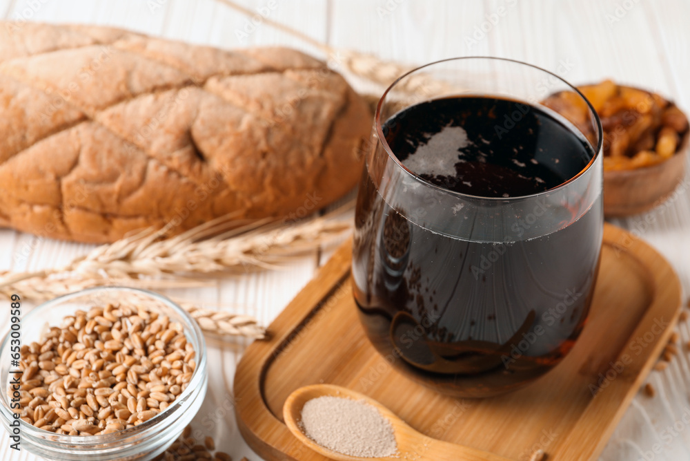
The glass of kvass at pixel 479,226 — how wide is it in reality?
About 8.6cm.
